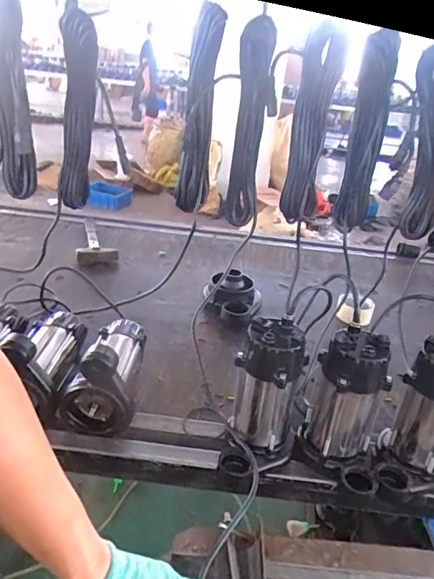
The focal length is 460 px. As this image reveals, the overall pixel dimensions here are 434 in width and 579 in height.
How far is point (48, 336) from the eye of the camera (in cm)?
86.9

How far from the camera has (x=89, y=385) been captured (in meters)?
0.718

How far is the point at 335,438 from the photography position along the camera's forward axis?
0.726m

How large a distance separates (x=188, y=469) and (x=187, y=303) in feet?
1.729

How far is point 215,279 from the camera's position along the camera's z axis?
121.2 cm

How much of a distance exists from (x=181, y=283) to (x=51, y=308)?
1.333 feet

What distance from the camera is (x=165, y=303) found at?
3.870 feet

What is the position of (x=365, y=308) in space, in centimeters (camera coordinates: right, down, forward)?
(37.8, 4.8, 116.6)

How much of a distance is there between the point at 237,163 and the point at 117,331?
1.270 feet

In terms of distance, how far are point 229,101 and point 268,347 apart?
0.429 metres

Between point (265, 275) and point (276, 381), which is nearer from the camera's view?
point (276, 381)

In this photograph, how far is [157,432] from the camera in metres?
0.794

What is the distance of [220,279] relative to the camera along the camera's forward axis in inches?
45.33

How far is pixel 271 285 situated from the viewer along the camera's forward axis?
1.361 metres

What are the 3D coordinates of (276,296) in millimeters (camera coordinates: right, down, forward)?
(169, 19, 1307)

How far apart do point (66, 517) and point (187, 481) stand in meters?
0.356

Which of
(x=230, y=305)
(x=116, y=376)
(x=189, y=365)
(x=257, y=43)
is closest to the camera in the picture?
(x=257, y=43)

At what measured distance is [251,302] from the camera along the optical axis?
3.795 ft

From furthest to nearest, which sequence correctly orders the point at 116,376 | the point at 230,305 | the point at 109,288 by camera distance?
1. the point at 109,288
2. the point at 230,305
3. the point at 116,376

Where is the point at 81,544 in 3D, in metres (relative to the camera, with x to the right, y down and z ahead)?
(-0.123, 0.231, 0.416)

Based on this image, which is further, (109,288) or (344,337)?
(109,288)

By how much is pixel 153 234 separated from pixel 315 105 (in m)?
0.933

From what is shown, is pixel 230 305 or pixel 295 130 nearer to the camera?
pixel 295 130
